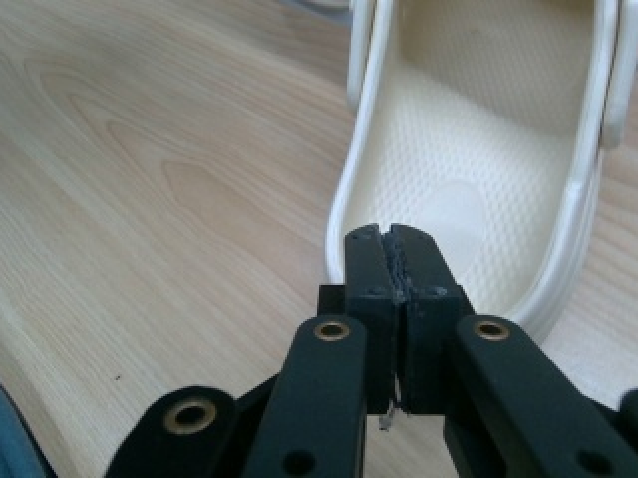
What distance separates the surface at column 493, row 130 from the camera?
It's about 6.7in away.

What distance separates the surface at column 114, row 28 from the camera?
It's about 12.8in away.

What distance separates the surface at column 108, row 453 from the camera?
It's about 7.1in away.

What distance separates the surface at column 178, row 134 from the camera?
It's about 10.1in away.

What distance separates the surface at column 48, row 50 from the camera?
It's about 13.0in away.

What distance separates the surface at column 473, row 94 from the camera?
It's about 6.9in away.

